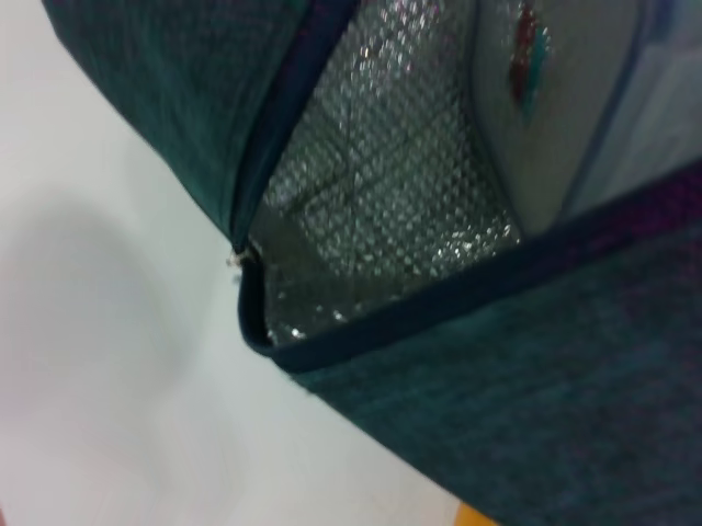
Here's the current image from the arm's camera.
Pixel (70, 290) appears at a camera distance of 33 centimetres.
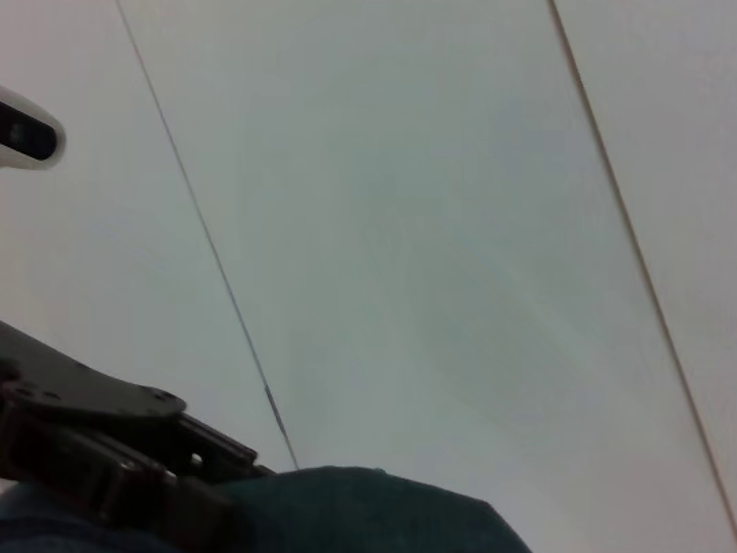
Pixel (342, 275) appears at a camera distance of 59 centimetres.
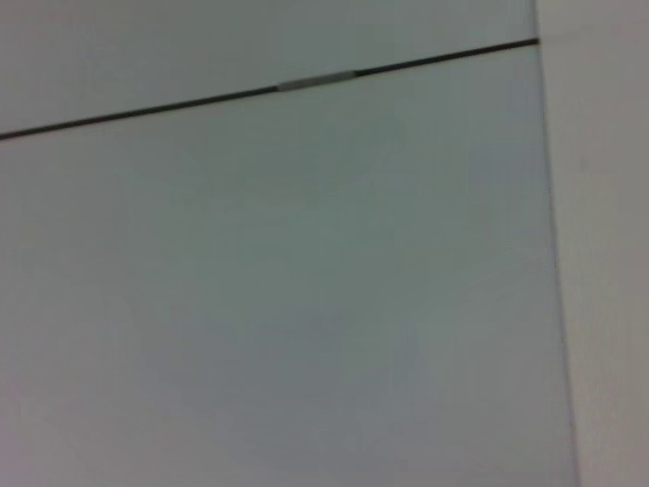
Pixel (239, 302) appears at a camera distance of 40 centimetres.
